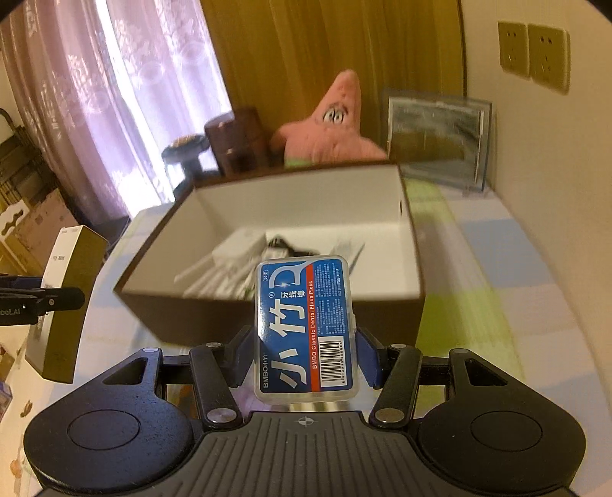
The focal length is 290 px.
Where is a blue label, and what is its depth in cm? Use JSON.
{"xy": [302, 320], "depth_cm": 13.5}
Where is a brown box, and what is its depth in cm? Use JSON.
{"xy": [315, 206], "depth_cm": 45.2}
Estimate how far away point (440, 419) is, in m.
0.053
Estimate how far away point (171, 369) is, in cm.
8.3
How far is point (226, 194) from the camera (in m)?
0.460
